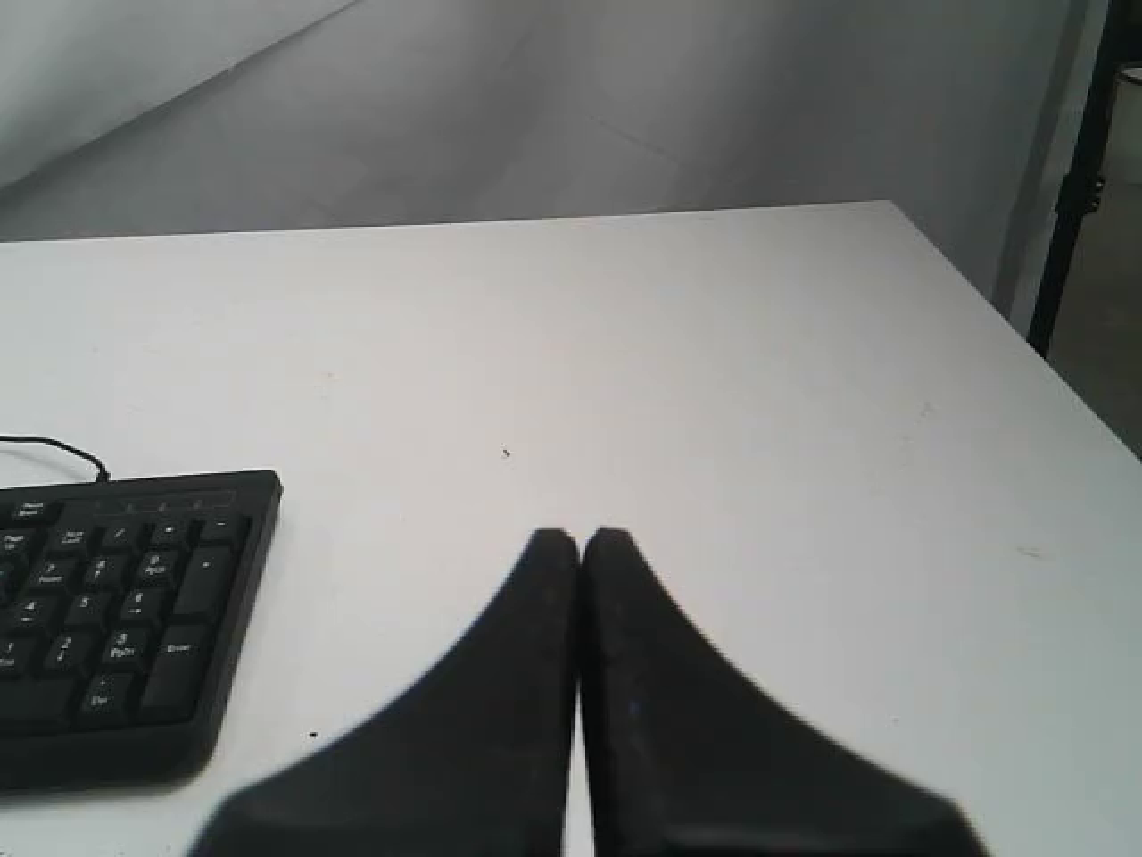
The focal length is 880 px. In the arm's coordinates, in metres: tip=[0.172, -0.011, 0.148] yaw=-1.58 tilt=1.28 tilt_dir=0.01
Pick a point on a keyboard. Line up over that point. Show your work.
Keyboard: at (124, 616)
Going straight down, the gripper lands: below the picture
Error right in the picture ≈ -0.165 m
Error up in the picture ≈ 0.130 m
Picture right, in the arm's axes = (cos(yaw), sin(yaw)) = (cos(-1.58), sin(-1.58)) = (-0.009, -1.000)
Picture up, in the arm's axes = (-sin(yaw), cos(yaw)) = (1.000, -0.009)
Move = error right × picture right + error up × picture up = -0.165 × (-0.009, -1.000) + 0.130 × (1.000, -0.009) = (0.131, 0.164) m
New position = tip + move = (0.172, -0.011) + (0.131, 0.164) = (0.303, 0.153) m
Distance to move = √(0.131² + 0.164²) = 0.210 m
Lined up before the move (within 0.02 m)? 0.210 ≥ 0.02, so no
